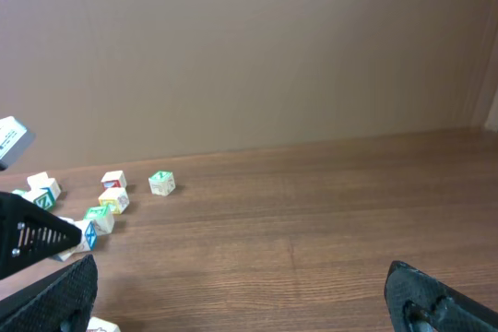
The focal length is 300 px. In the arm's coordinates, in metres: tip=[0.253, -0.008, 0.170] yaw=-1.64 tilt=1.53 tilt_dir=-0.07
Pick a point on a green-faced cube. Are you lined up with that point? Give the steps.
Green-faced cube: pixel (161, 180)
Where the gripper would land if lowered straight down: below the image
Offset right in the image ≈ -0.145 m
Offset up in the image ≈ 0.352 m
Image right, in the arm's axes = (cos(yaw), sin(yaw)) = (cos(-1.64), sin(-1.64)) = (-0.069, -0.998)
Image up, in the arm's axes = (-sin(yaw), cos(yaw)) = (0.998, -0.069)
Move = offset right × image right + offset up × image up = -0.145 × (-0.069, -0.998) + 0.352 × (0.998, -0.069) = (0.361, 0.120) m
Goal = tip + move = (0.253, -0.008) + (0.361, 0.120) = (0.614, 0.112) m
Length of the move = √(0.361² + 0.120²) = 0.380 m
Lined up (within 0.02 m)? 0.380 ≥ 0.02, so no
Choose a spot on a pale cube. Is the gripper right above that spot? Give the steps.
Pale cube: pixel (113, 198)
Where the gripper would land if lowered straight down: below the image
Offset right in the image ≈ -0.207 m
Offset up in the image ≈ 0.305 m
Image right, in the arm's axes = (cos(yaw), sin(yaw)) = (cos(-1.64), sin(-1.64)) = (-0.069, -0.998)
Image up, in the arm's axes = (-sin(yaw), cos(yaw)) = (0.998, -0.069)
Move = offset right × image right + offset up × image up = -0.207 × (-0.069, -0.998) + 0.305 × (0.998, -0.069) = (0.319, 0.186) m
Goal = tip + move = (0.253, -0.008) + (0.319, 0.186) = (0.572, 0.178) m
Length of the move = √(0.319² + 0.186²) = 0.369 m
Lined up (within 0.02 m)? 0.369 ≥ 0.02, so no
